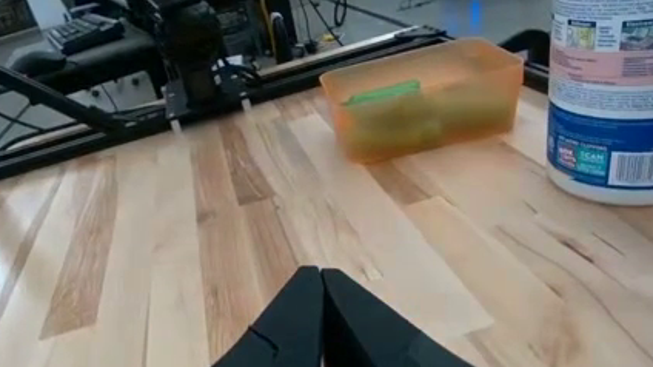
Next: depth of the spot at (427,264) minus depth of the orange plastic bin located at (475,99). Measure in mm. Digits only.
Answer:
-133
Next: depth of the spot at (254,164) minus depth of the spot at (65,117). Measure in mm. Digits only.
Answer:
-199
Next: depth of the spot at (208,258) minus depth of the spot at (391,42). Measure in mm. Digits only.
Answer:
-413
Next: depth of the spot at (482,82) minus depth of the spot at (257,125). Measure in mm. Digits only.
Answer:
-179
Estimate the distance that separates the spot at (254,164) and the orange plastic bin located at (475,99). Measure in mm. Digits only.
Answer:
240
